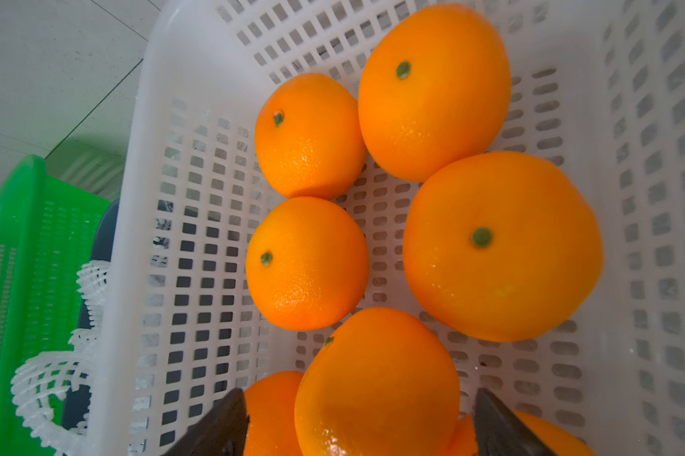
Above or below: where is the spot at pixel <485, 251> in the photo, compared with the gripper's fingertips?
above
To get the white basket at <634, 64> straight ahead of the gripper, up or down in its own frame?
up
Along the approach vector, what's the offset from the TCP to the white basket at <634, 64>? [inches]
2.3 in
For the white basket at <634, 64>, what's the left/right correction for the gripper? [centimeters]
right 10.3 cm
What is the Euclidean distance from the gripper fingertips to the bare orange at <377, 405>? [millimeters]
8 mm
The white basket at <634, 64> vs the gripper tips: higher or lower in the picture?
higher
